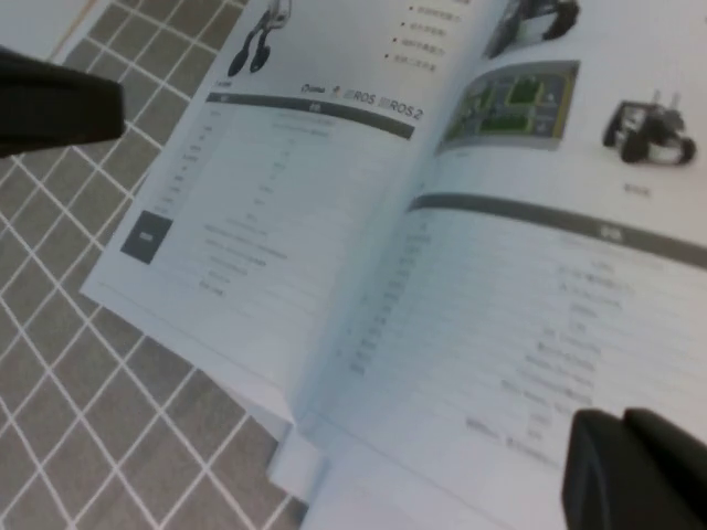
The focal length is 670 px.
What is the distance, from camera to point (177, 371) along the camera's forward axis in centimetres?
38.5

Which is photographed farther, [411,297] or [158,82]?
[158,82]

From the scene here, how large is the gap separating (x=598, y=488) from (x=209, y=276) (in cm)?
31.8

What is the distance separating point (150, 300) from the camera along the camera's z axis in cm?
40.9

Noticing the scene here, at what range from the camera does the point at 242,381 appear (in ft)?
1.159

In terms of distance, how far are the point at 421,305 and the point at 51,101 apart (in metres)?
0.167

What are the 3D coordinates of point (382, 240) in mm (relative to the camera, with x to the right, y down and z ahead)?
(16, -20, 336)

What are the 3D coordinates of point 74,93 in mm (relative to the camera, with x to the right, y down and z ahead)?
(-108, -73, 265)

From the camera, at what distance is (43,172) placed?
1.721 feet

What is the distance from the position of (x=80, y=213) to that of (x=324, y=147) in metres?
0.208

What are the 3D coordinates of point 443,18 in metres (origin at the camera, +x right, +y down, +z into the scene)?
(0.050, -0.142, 0.366)

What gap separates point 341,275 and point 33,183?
12.23 inches

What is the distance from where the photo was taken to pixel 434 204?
302 millimetres

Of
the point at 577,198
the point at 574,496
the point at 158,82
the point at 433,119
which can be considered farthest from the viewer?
the point at 158,82

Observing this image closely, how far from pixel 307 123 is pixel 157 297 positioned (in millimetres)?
138

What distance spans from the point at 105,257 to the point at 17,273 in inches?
3.54

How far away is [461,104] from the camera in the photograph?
335 mm

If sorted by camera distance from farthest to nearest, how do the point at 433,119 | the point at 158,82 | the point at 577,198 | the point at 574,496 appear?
the point at 158,82 > the point at 433,119 > the point at 577,198 > the point at 574,496

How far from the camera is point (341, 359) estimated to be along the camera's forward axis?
311 mm

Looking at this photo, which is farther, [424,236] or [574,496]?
[424,236]

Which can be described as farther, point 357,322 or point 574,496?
point 357,322

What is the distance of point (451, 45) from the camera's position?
1.197ft

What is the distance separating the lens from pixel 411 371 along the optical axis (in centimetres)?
27.0
